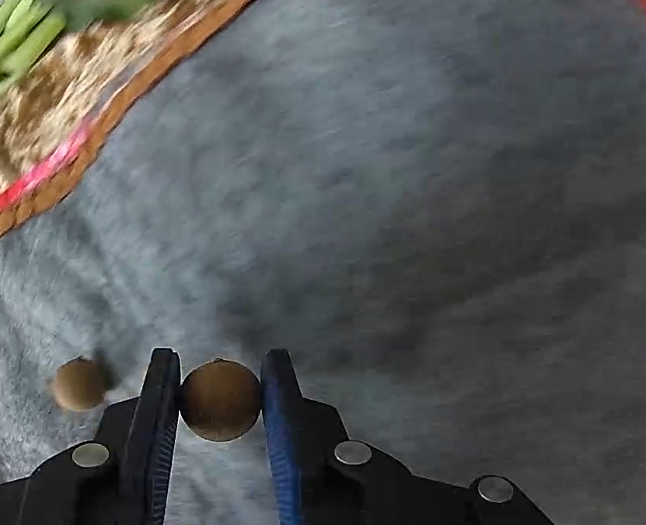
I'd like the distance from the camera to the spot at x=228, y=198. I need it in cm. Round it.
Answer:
It's 15 cm away.
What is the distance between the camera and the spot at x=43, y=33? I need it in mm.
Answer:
201 mm from the camera.
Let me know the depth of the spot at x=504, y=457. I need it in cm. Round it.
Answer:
It's about 11 cm away.
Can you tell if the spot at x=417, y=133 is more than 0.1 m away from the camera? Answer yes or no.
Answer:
yes
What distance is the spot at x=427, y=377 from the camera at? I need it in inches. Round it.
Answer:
Somewhere near 5 in.
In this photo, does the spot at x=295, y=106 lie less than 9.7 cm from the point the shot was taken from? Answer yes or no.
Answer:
no
